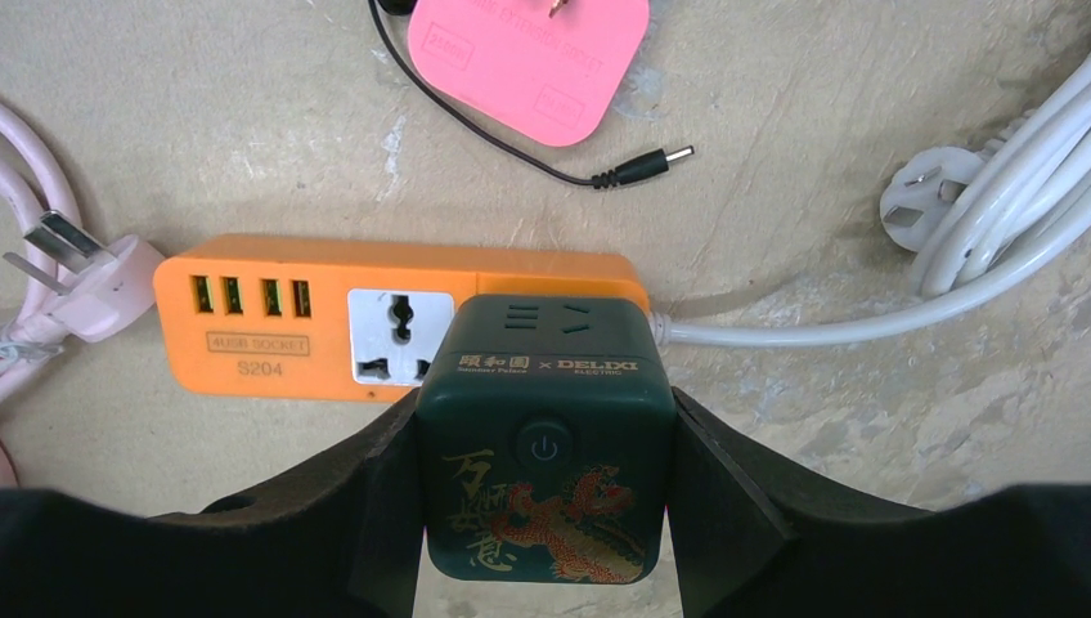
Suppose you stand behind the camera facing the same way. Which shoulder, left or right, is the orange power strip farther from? right
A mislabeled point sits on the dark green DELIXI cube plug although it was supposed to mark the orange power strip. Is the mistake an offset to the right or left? right
